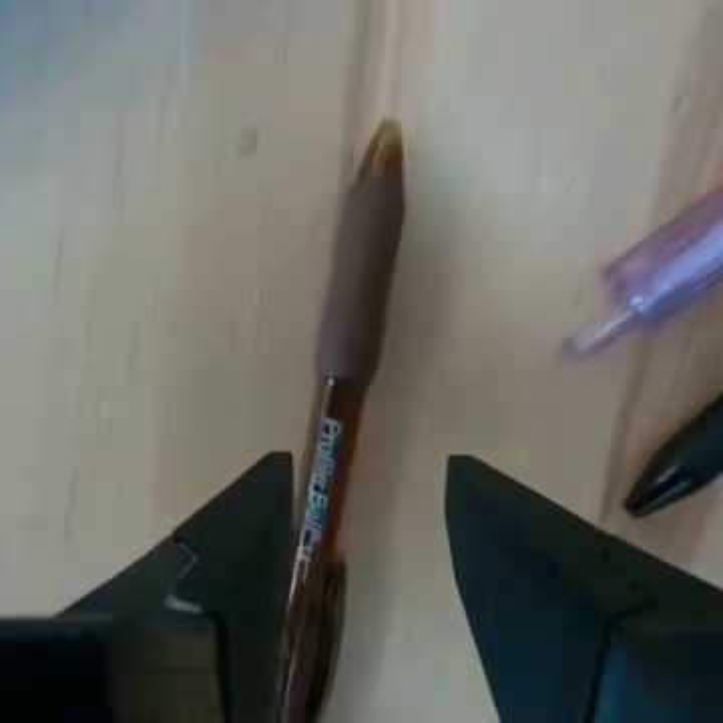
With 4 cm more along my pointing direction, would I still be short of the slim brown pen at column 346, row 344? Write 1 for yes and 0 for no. 0
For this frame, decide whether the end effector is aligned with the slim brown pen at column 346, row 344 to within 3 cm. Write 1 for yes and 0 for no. 1
